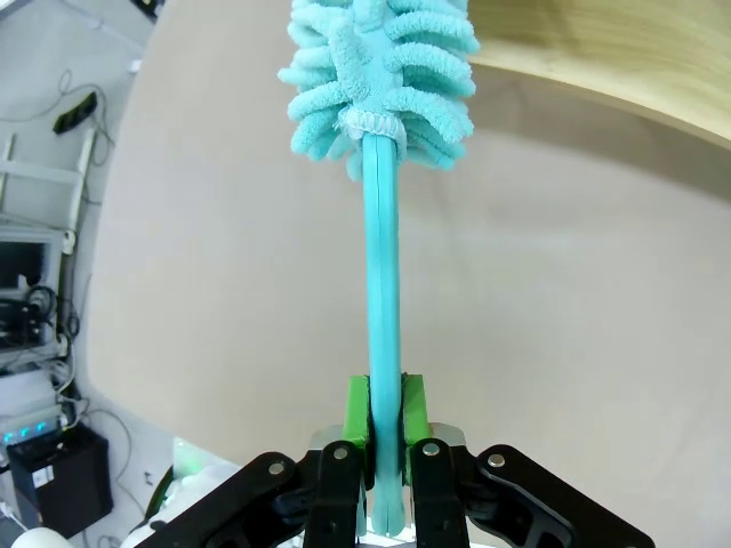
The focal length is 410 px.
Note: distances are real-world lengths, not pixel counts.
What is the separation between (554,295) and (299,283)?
245 millimetres

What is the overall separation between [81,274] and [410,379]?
2018 mm

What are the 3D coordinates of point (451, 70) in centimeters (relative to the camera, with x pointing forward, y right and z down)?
(10.9, 2.3, -6.2)

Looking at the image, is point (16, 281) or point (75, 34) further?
point (75, 34)

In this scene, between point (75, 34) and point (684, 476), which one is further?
point (75, 34)

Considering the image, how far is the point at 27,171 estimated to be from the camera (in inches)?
50.02

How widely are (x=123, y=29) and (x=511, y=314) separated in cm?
206.9

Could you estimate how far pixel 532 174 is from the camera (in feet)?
1.161

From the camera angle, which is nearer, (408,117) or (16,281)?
(408,117)

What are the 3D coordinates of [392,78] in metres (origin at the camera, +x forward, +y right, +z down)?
(0.108, 0.006, -0.058)

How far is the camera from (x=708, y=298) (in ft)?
1.033

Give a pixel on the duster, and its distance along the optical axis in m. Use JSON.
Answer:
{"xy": [377, 285], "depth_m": 0.117}

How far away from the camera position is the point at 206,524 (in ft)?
0.264

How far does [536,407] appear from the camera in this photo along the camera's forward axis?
1.184ft

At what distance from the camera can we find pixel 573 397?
0.352 m

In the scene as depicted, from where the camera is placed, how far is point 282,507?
3.80 inches

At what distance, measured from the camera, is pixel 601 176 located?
1.110 feet

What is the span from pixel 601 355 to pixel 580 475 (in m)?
0.127
